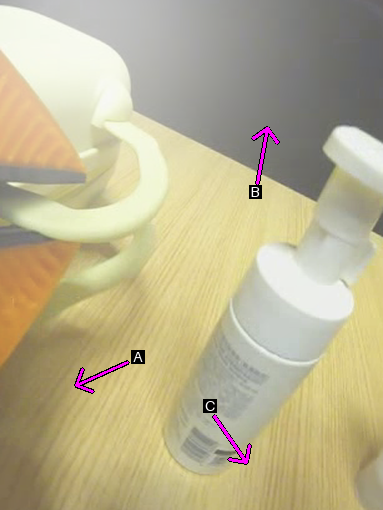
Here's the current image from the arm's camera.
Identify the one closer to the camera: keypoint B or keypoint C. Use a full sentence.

Of keypoint B and keypoint C, nearest the camera position is keypoint C.

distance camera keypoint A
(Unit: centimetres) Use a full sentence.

Relative to the camera, keypoint A sits at a depth of 23.6 cm.

